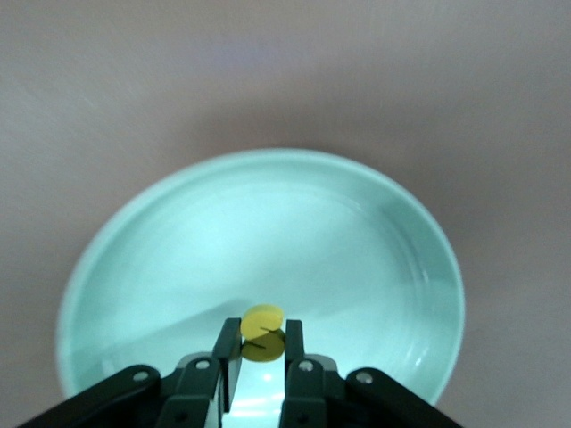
### Measure the point at (4, 171) to the point at (386, 262), straight line. (Unit: mm) Roughly is fine. Reply in plain English.
I'd say 191 millimeters.

### Say the depth of the point at (150, 53). (Unit: mm) Roughly is fine. Reply in plain English.
I'd estimate 152 millimeters.

### What margin of depth does the point at (512, 399) have over the point at (386, 262)? (Unit: mm) Roughly is fine. Reply in plain English.
About 54 millimeters further away.

